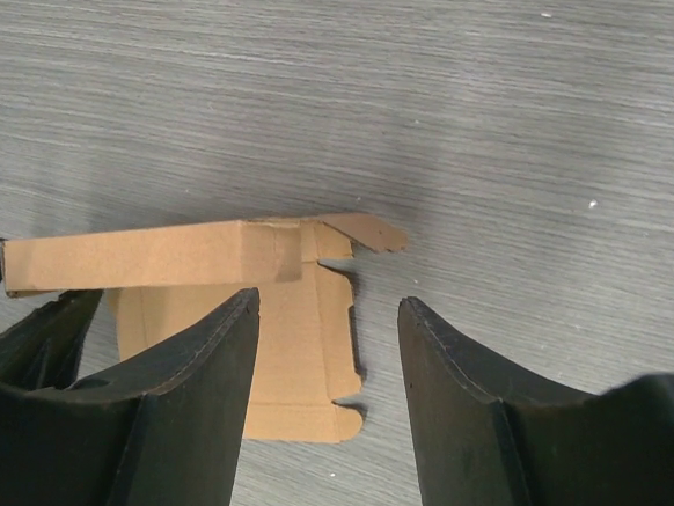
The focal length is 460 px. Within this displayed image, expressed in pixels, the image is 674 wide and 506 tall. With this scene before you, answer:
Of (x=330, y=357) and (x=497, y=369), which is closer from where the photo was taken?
(x=497, y=369)

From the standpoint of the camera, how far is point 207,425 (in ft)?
0.30

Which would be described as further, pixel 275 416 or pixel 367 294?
pixel 275 416

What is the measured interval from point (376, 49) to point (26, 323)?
217mm

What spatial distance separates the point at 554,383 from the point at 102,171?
29.0 centimetres

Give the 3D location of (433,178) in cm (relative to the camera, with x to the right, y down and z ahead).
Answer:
(4.9, -3.8, 23.0)

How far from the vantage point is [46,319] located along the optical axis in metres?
0.22

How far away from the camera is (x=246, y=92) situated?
25.4 centimetres

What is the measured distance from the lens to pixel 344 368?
25.3 centimetres

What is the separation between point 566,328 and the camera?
22.1 cm

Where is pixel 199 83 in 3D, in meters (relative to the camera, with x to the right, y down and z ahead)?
(-0.080, -0.098, 0.261)

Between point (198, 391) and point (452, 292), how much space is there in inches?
6.76

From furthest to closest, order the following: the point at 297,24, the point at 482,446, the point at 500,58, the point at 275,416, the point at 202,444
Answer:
1. the point at 275,416
2. the point at 297,24
3. the point at 500,58
4. the point at 202,444
5. the point at 482,446

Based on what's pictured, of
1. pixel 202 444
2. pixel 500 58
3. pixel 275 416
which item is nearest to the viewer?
pixel 202 444

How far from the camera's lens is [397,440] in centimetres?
25.2

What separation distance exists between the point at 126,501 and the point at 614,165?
0.23 meters

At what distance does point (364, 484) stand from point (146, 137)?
0.24m

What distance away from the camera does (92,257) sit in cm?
19.2

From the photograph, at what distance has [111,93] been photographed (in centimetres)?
27.8

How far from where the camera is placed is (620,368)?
0.22 meters

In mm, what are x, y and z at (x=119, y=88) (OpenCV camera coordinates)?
(-134, -101, 276)

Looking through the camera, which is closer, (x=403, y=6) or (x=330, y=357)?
(x=403, y=6)

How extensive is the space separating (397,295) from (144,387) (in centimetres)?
18.1
